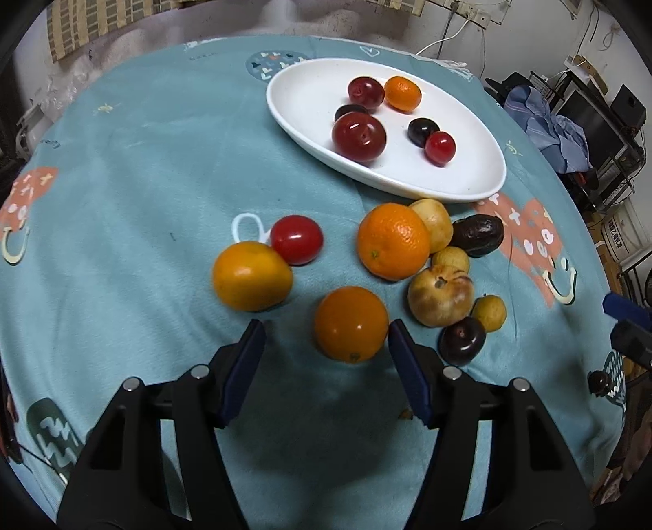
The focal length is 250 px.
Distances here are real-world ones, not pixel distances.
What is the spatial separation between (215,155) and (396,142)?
0.17 metres

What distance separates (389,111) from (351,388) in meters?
0.28

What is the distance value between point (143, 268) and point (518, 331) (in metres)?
0.28

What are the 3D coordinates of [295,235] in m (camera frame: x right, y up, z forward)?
(-0.017, 0.013, 0.136)

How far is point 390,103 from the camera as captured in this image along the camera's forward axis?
24.4 cm

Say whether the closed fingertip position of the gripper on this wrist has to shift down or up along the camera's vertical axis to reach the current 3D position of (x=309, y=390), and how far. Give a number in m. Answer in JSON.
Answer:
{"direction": "down", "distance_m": 0.035}

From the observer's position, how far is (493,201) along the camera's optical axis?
214 mm

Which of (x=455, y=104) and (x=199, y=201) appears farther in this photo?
(x=455, y=104)

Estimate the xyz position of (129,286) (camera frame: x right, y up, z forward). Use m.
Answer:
(-0.126, -0.017, 0.123)

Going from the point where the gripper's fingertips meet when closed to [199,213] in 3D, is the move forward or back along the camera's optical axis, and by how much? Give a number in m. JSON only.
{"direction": "forward", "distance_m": 0.024}

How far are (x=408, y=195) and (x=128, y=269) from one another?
0.646 ft

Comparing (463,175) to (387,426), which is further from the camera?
(463,175)

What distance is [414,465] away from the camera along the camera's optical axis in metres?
0.10

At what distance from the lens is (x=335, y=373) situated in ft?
0.41

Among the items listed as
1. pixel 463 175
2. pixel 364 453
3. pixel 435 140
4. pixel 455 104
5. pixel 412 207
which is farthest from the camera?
pixel 455 104

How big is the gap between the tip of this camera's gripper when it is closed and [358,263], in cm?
4.7

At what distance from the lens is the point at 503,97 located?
2.352ft

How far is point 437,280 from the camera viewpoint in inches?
5.32

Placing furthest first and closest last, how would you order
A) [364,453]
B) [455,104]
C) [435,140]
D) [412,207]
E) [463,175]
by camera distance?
[455,104]
[463,175]
[435,140]
[412,207]
[364,453]

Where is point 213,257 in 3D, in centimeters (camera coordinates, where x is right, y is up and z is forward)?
(-6.9, 0.1, 14.3)

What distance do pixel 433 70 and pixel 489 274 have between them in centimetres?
45.7

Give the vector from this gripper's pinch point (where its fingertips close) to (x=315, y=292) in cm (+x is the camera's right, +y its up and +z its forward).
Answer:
(-0.6, 1.5, 1.5)

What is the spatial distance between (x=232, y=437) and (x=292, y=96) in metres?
0.29

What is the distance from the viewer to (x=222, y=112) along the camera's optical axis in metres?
0.21

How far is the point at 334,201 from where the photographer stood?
6.92 inches

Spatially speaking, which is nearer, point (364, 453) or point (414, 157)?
point (364, 453)

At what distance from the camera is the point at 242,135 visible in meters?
0.19
